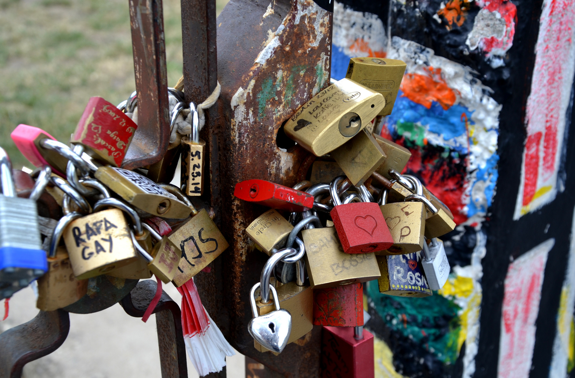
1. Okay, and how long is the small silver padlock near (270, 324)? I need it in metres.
0.044 metres
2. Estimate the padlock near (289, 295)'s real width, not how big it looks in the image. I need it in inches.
1.5 inches
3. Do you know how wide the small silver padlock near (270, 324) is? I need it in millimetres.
28 millimetres
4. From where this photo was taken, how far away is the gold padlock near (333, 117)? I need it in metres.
0.441 metres
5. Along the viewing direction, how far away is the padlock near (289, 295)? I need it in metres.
0.455 metres
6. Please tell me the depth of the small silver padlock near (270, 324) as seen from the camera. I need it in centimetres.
42.6 centimetres
